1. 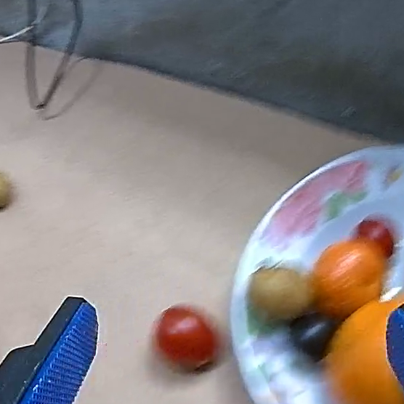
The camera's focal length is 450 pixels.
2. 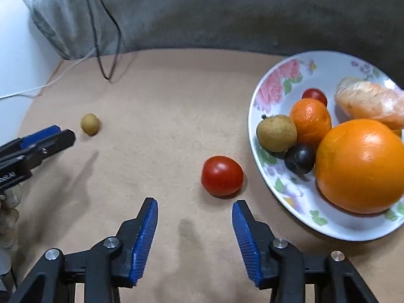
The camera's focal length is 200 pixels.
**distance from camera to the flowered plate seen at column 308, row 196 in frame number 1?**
239 mm

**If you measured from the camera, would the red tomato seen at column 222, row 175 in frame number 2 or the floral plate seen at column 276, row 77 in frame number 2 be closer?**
the red tomato

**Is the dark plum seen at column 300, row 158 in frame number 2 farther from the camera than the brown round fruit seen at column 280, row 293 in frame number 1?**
nope

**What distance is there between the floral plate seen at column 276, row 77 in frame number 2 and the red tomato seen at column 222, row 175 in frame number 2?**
106 mm

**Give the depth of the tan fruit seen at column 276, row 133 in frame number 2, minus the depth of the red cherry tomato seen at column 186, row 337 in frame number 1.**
-73 mm

